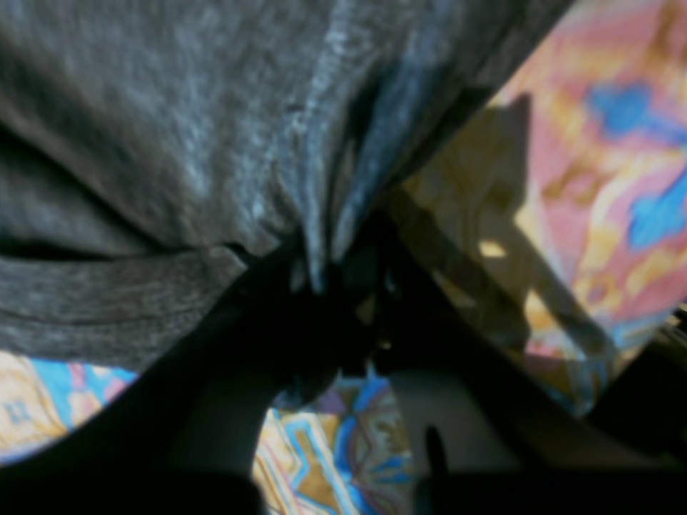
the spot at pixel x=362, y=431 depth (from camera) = 14 centimeters
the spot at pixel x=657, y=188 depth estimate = 11 centimeters
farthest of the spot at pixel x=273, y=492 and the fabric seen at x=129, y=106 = the spot at pixel x=273, y=492
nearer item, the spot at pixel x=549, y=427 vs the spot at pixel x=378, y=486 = the spot at pixel x=549, y=427
